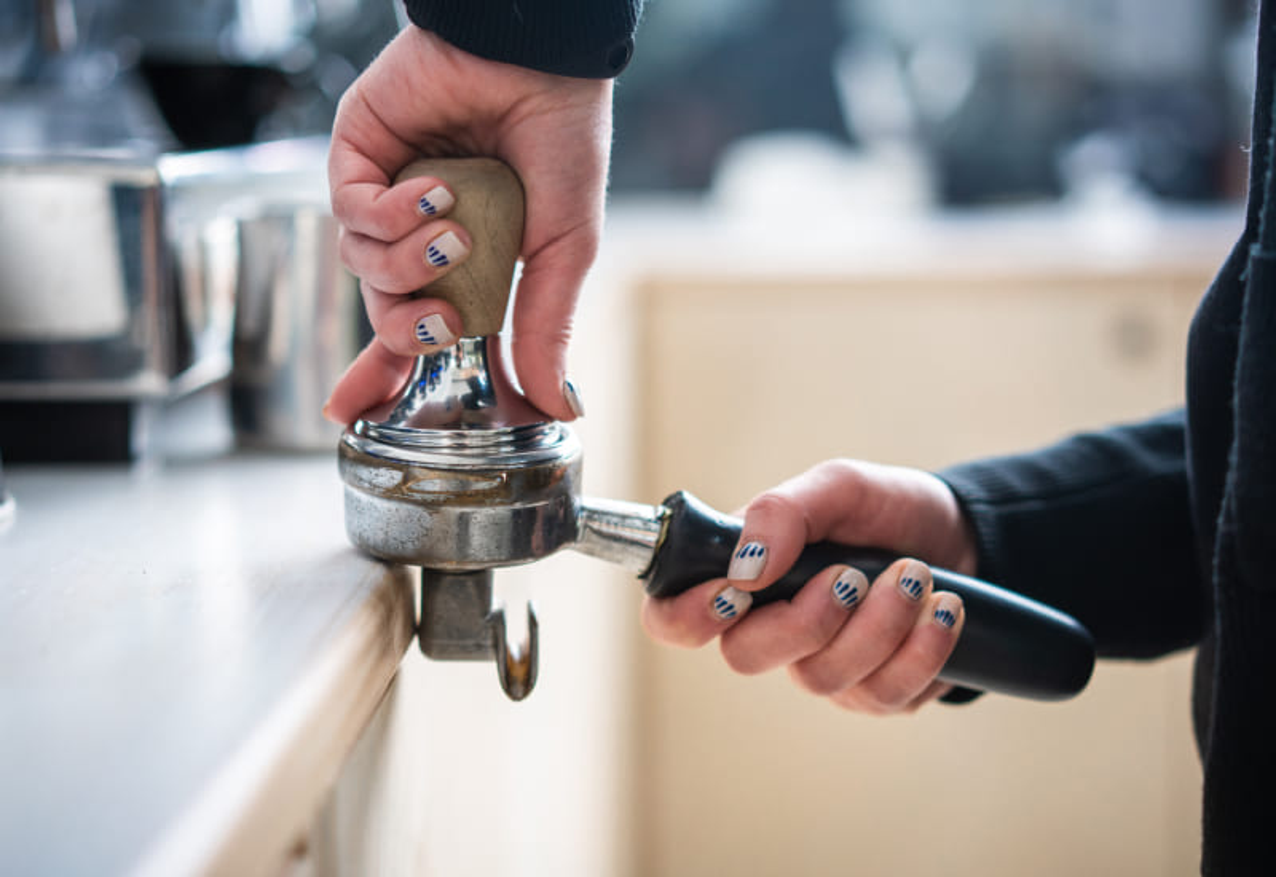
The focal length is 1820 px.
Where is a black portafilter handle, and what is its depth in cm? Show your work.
Pixel: (988, 629)
Edge pixels: (665, 533), (1093, 667)
Apparent size = sqrt((1093 - 665)**2 + (667 - 533)**2) = 448 px
Real size ~ 12.8 cm
Depth = focal length * real size / apparent size = 1820 * 12.8 / 448 = 52.0 cm
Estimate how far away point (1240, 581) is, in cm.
51.7
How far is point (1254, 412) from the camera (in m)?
0.495
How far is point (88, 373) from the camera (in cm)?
58.1
